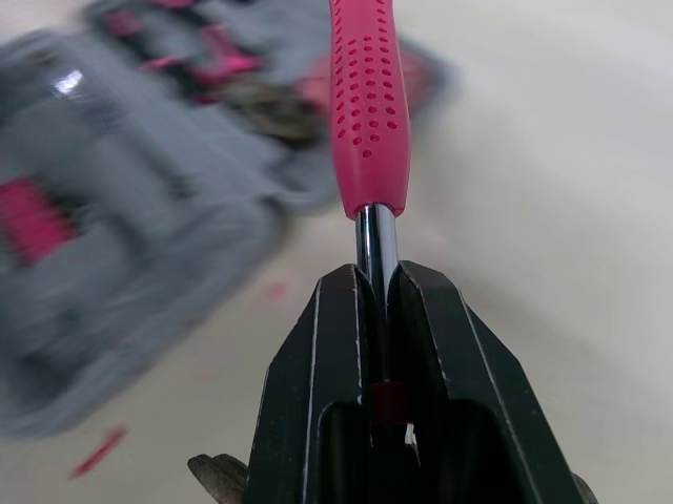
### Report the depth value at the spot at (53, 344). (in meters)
Approximately 0.155 metres

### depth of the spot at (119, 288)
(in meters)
Approximately 0.168 metres

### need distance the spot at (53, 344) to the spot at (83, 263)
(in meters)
Approximately 0.033 metres

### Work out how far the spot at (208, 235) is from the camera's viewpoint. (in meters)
Approximately 0.176 metres

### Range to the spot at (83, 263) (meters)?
Approximately 0.164 metres

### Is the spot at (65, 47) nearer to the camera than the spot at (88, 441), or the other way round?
The spot at (88, 441)

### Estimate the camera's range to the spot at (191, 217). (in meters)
Approximately 0.178 metres

